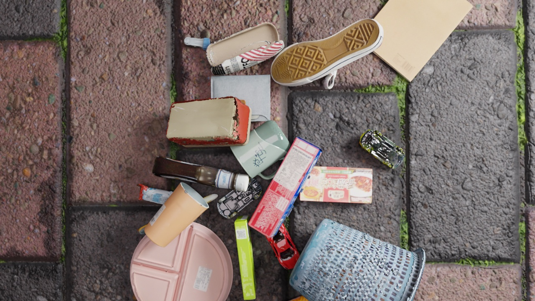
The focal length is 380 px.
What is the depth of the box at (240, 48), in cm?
81.0
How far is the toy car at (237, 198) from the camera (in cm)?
82.6
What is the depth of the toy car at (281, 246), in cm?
82.3
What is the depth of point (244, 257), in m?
0.785
